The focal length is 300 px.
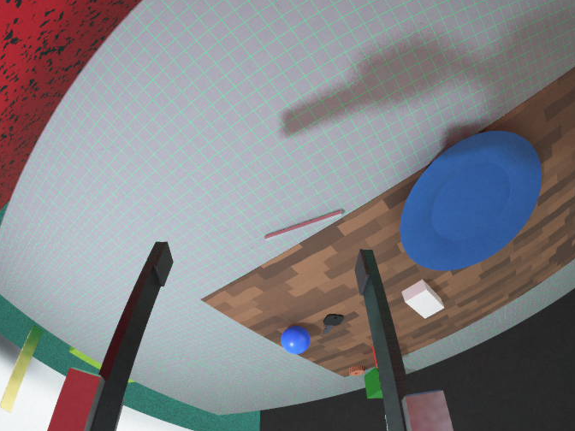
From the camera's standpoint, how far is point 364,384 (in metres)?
0.56

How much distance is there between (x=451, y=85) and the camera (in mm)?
195

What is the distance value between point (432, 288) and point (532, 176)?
0.631 feet

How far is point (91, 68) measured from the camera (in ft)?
0.59

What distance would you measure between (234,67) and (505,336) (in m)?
0.88

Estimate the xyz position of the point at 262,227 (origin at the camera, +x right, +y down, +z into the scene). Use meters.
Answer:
(-0.024, 0.012, 0.283)

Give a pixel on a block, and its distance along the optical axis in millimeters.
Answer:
[423,298], 334 millimeters

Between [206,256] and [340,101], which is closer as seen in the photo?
[340,101]

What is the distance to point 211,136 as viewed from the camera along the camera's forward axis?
22.4 centimetres

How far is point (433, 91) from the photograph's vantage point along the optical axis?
0.655 feet

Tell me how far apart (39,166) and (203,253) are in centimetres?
20.6

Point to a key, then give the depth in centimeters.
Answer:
(332, 321), 38.2 centimeters

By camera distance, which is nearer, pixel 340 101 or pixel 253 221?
pixel 340 101

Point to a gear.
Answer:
[356, 370]

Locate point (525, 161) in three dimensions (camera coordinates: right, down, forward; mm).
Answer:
(232, -53, 219)

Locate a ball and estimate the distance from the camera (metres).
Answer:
(295, 339), 0.361 metres

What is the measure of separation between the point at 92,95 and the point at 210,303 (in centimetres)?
27.5

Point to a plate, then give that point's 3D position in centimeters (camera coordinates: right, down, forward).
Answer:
(471,201), at (18.5, -1.4, 25.9)

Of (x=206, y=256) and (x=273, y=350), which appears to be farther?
(x=273, y=350)

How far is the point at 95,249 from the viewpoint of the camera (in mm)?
302

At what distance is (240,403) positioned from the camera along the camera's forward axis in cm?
64.2

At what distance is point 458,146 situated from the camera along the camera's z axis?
0.21 metres
